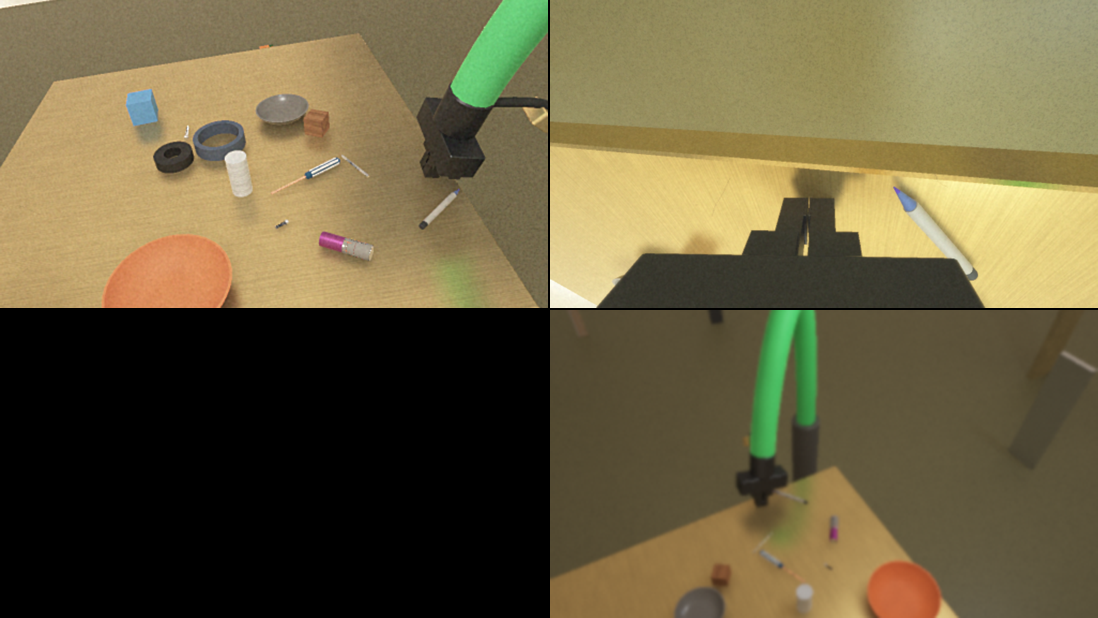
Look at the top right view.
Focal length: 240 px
**nearer the camera? the pen at (934,233) or the spot at pixel (656,76)**
the pen at (934,233)

**How much extra distance from the camera does the spot at pixel (595,54) have compared with the spot at pixel (609,200)? (Unit: meters) Roughly is fine.**
approx. 0.89 m

**Let me know the depth of the spot at pixel (840,22). (Unit: meters) Roughly is fine.**
approx. 0.82 m

**The spot at pixel (602,260) and the spot at pixel (610,28): how much farther off is the second one? (Unit: meters) Roughly is fine.**
approx. 0.68 m

**Estimate the real-world distance between the pen at (934,233) and the spot at pixel (840,22). (Unit: meters) Roughly is fine.**
approx. 0.85 m

**Find the depth of the spot at pixel (692,86). (Unit: meters) Roughly is fine.**
approx. 1.11 m

